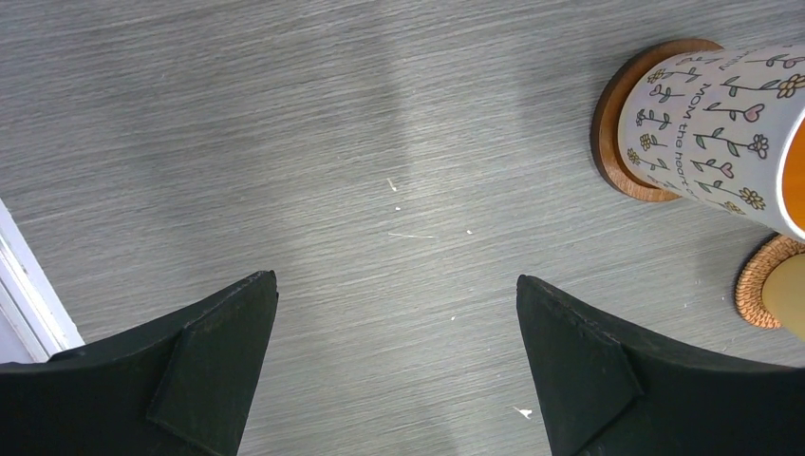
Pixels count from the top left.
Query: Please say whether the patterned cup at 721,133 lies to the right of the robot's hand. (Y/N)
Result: Y
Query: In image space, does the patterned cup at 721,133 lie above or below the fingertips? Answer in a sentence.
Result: In the 2D image, the patterned cup at 721,133 is above the fingertips.
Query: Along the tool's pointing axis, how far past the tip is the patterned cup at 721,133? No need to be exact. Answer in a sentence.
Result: Only counting the approach direction, the patterned cup at 721,133 is forward of the fingertip plane by 3 inches.
